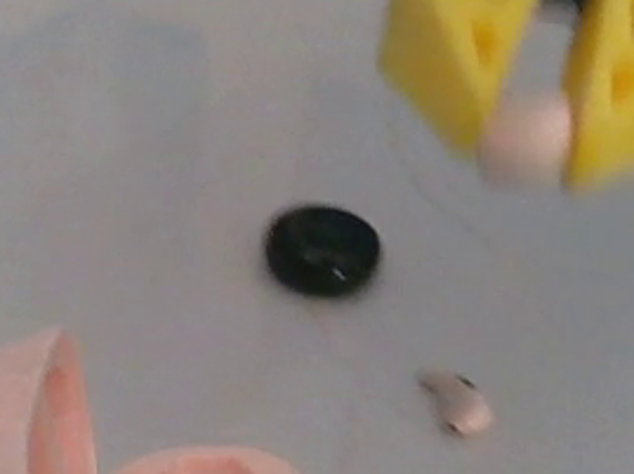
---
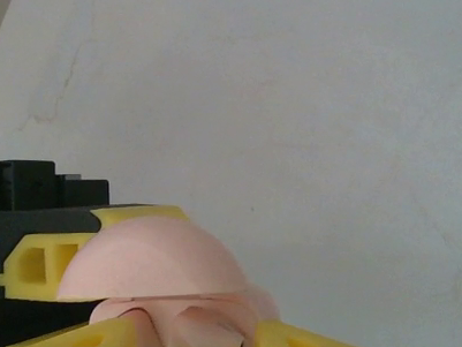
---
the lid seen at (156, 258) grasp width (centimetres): 1.8
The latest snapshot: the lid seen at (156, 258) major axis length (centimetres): 3.7
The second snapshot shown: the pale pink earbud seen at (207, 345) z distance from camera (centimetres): 9.0
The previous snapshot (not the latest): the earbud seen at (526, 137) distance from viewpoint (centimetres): 15.1
